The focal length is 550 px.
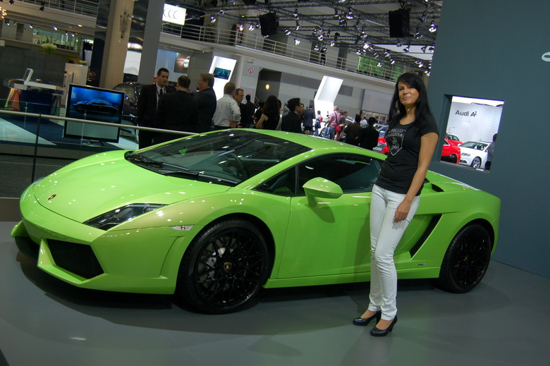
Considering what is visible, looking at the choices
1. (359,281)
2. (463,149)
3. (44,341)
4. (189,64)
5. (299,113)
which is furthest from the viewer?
(189,64)

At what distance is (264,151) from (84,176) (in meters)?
1.20

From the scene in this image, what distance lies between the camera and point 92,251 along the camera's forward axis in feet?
9.56

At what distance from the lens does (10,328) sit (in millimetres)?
2734

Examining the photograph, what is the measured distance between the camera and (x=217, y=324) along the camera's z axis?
3.23 meters

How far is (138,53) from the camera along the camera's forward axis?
14.7 meters

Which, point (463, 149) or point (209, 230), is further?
point (463, 149)

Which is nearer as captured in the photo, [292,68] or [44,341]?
[44,341]

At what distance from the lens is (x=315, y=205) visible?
141 inches

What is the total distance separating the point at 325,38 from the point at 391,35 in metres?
13.8

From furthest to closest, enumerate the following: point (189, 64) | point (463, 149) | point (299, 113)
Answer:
point (189, 64) > point (299, 113) > point (463, 149)

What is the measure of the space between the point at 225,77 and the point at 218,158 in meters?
24.7

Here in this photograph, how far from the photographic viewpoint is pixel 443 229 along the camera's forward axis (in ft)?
14.2

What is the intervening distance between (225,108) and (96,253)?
527 cm

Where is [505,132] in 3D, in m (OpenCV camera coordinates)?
(2.59, -0.56, 6.21)

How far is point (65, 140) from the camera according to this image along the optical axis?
17.5 feet

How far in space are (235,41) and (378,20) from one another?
7258mm

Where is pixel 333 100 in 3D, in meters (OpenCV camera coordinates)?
(3.31, -4.69, 31.42)

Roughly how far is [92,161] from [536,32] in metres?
4.83

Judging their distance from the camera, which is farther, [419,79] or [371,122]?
[371,122]

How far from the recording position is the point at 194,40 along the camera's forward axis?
29.5 metres

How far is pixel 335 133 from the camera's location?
20344 mm

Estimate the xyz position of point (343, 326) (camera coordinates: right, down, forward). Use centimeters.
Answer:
(45, 94, 361)
